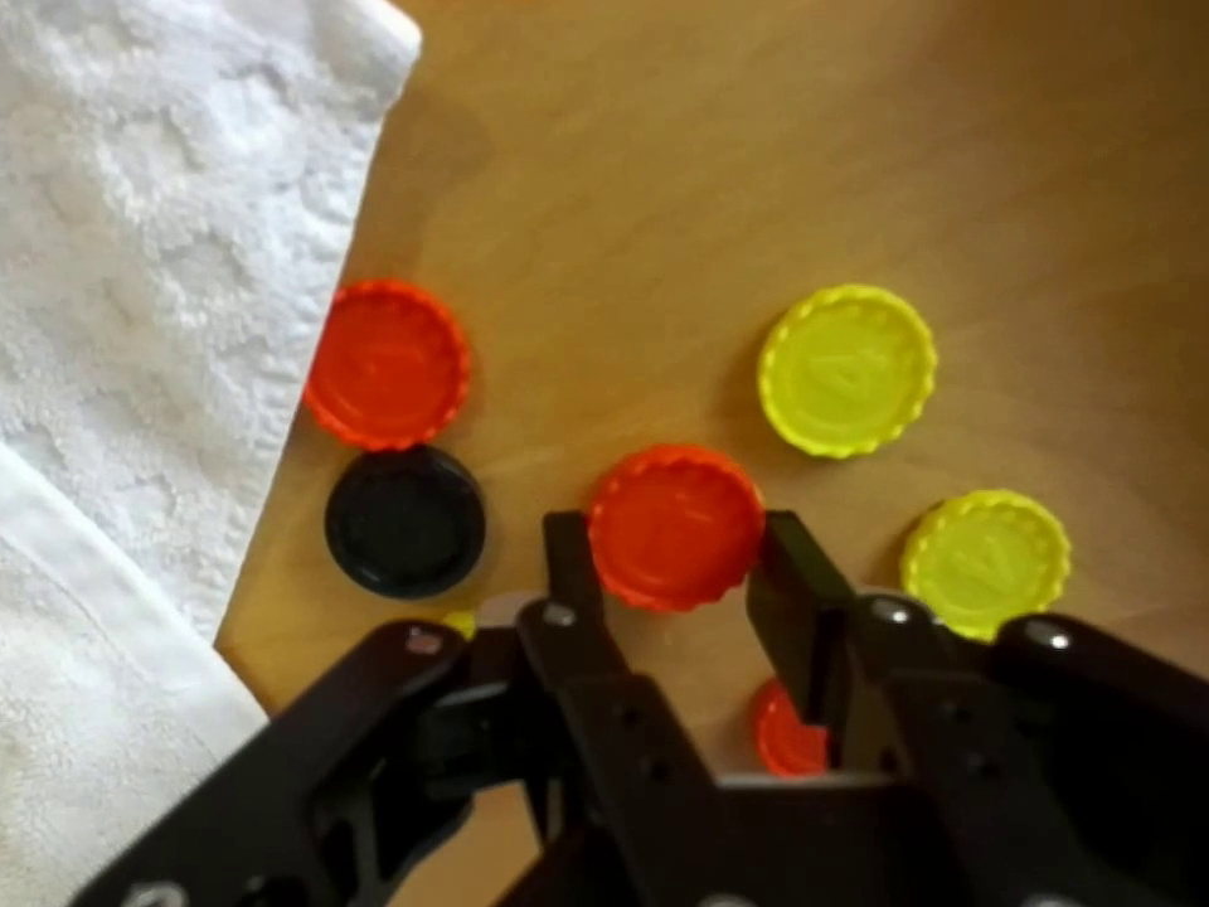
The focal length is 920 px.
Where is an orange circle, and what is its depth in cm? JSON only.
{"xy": [678, 504], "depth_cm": 17.2}
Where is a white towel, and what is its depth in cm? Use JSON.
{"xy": [14, 316], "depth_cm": 16.2}
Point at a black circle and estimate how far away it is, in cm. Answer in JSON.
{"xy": [407, 520], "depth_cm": 18.1}
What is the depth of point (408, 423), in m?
0.174
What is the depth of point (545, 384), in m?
0.175
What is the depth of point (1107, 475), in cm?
18.2
